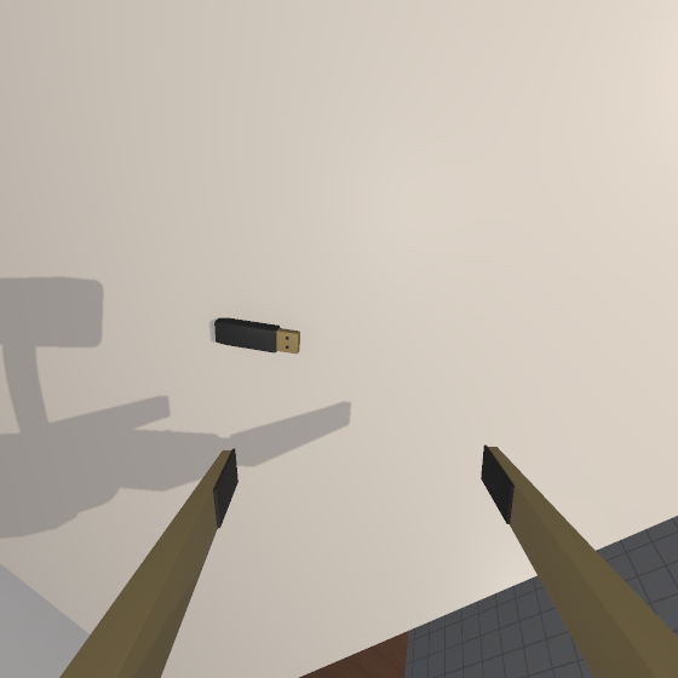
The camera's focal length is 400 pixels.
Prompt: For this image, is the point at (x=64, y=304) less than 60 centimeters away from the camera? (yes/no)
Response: Yes.

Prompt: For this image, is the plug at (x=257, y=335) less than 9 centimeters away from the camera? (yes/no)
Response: No.

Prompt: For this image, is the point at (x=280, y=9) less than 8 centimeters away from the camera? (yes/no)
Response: No.

